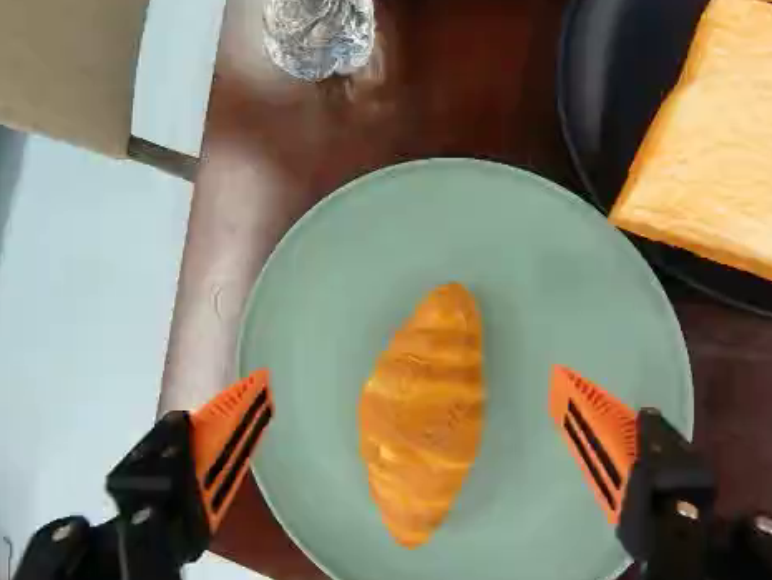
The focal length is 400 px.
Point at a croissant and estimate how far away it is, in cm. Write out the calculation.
Pixel: (427, 411)
Opposite edges: (420, 301), (420, 544)
Span in pixels = 544 − 301 = 243 px
True span ≈ 13.0 cm
Depth = focal length × true span / span in pixels = 400 × 13.0 / 243 = 21.4 cm
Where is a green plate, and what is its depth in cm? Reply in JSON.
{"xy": [561, 246], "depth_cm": 20.9}
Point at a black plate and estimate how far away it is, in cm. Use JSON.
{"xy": [598, 122], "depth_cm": 21.2}
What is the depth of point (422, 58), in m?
0.250
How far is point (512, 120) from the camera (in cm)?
23.3
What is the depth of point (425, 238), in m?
0.234
